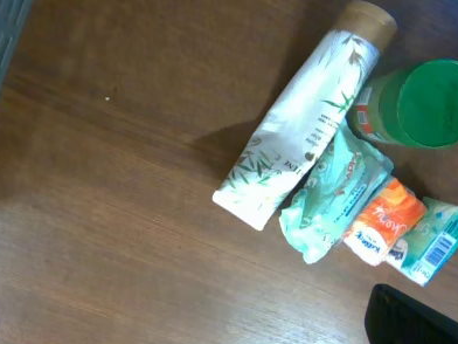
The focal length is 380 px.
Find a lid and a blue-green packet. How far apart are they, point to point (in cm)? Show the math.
Lid: pixel (439, 104), depth ≈ 28.0 cm
Blue-green packet: pixel (427, 247), depth ≈ 33.3 cm
Gap in the image plane ≈ 11.9 cm
Depth gap = 33.3 − 28.0 = 5.3 cm
Distance = √(gap in the image plane² + depth gap²) = √(11.9² + 5.3²) = 13.0 cm
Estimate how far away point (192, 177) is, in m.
0.37
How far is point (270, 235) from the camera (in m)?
0.38
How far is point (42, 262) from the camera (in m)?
0.38
